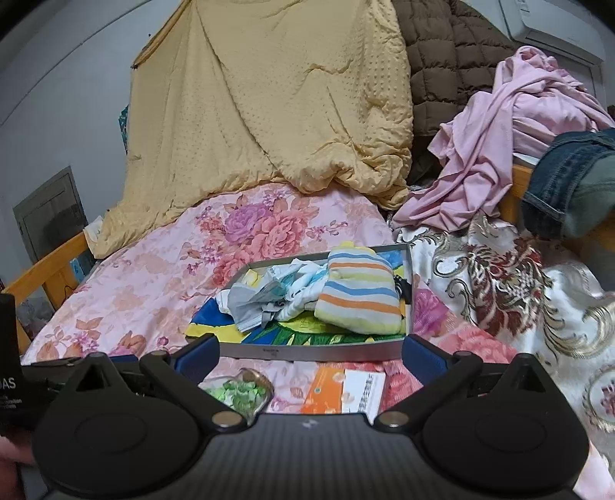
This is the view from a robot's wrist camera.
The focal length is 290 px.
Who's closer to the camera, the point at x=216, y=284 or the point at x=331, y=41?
The point at x=216, y=284.
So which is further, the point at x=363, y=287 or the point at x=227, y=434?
The point at x=363, y=287.
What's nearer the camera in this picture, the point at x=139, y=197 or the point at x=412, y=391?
The point at x=412, y=391.
